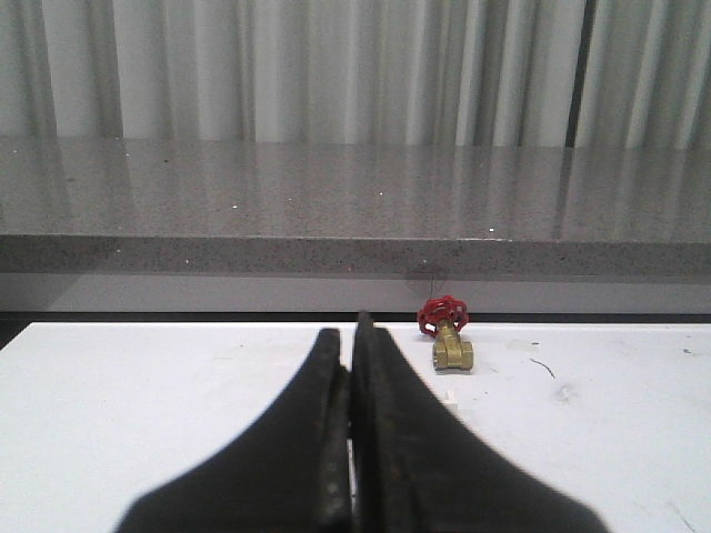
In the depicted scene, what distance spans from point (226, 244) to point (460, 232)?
24.7 cm

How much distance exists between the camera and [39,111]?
1146mm

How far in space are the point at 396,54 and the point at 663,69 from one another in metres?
0.567

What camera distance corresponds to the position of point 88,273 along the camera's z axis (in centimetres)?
56.5

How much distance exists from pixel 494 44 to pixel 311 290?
789 mm

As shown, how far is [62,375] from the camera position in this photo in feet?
1.572

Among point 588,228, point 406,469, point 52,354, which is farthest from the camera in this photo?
point 588,228

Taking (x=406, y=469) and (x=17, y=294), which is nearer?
(x=406, y=469)

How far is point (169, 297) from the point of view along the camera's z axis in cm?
57.9

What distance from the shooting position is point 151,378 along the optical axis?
479 mm

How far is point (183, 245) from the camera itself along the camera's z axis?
1.829 feet

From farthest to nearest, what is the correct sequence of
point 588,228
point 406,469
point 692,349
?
point 588,228
point 692,349
point 406,469

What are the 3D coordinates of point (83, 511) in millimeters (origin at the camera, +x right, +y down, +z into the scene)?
(-168, 167, 339)

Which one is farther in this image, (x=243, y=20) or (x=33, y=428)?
(x=243, y=20)

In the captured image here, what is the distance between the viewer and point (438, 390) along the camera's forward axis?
1.551ft

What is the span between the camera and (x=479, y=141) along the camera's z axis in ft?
3.935

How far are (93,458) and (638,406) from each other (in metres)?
0.422

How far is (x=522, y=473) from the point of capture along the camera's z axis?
0.069 meters

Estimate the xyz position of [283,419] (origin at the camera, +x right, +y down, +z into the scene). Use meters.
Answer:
(-0.011, 0.027, 0.084)

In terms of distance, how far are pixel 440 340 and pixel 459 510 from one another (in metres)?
0.462

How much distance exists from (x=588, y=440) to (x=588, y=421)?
2.5 cm

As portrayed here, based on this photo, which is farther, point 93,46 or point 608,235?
point 93,46

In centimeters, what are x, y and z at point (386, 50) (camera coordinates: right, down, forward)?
(6.2, -39.7, 113.5)
